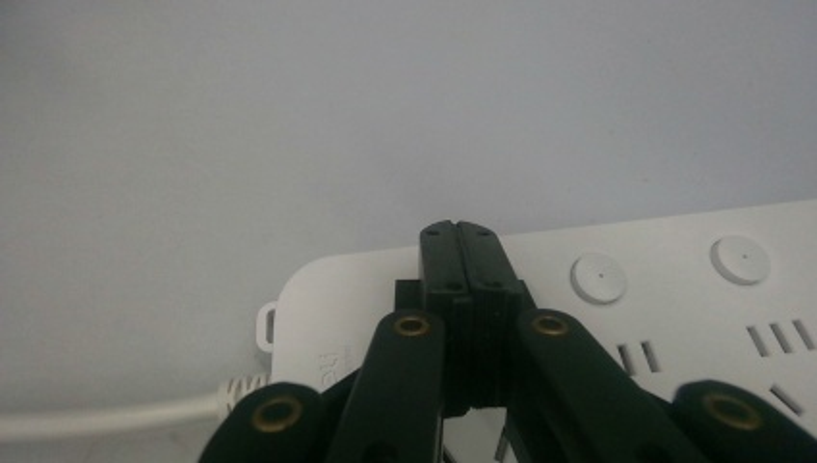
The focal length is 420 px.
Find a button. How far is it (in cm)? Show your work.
Position in the image: (596, 274)
Opposite edges: (571, 278), (625, 278)
Size in pixels = 625 - 571 = 54 px
Physical size ≈ 1.5 cm
Distance from the camera = focal length × physical size / size in pixels = 420 × 1.5 / 54 = 11.7 cm
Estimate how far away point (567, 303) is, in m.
0.11
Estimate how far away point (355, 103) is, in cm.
18.6
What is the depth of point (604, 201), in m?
0.16
